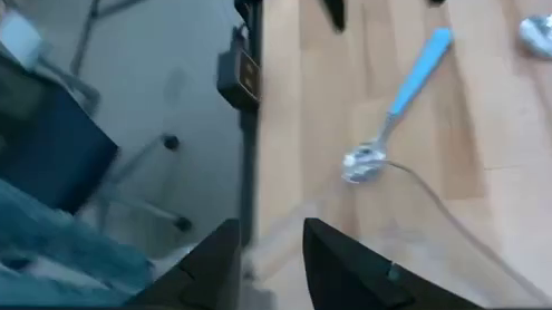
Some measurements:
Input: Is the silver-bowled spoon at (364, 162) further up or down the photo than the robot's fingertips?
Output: up
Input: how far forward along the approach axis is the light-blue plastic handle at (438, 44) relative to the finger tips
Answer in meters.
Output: 0.233
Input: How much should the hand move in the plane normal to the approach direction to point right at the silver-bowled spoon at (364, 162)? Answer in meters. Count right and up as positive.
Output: [0.096, -0.043]
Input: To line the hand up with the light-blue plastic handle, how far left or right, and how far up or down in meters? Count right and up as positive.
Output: [0.165, 0.050]
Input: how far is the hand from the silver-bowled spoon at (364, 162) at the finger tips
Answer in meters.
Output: 0.215
